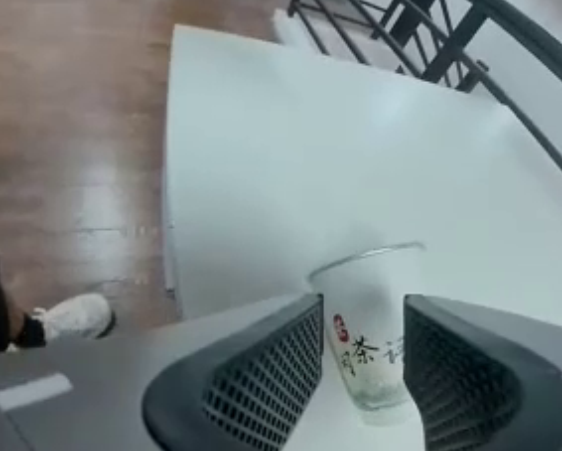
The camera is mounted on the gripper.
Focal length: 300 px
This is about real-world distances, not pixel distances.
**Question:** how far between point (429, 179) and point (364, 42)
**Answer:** ~238.4 centimeters

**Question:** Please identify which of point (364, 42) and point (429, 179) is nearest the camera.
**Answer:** point (429, 179)

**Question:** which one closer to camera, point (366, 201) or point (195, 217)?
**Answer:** point (195, 217)

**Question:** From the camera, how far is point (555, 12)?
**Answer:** ~300.2 centimeters

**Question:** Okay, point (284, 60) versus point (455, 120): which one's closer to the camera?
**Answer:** point (284, 60)

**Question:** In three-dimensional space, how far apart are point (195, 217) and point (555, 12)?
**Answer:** ~669.8 centimeters

